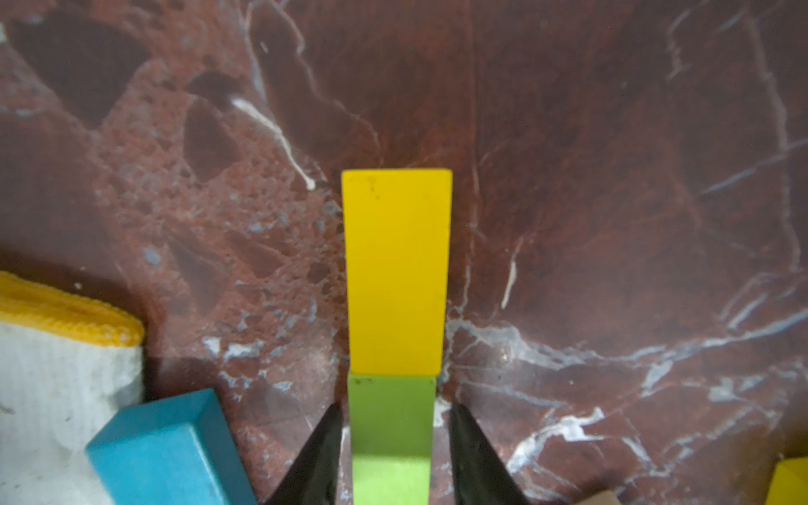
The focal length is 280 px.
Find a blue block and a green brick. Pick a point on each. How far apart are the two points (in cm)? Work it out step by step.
Blue block: at (164, 455), depth ≈ 8.4 cm
Green brick: at (391, 404), depth ≈ 7.9 cm
Gap across the image ≈ 7.0 cm
Depth gap = 8.4 - 7.9 = 0.5 cm
Distance = sqrt(gap across the image^2 + depth gap^2) = sqrt(7.0^2 + 0.5^2) = 7.0 cm
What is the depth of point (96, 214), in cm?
8.0
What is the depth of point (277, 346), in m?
0.090
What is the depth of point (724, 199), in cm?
7.4
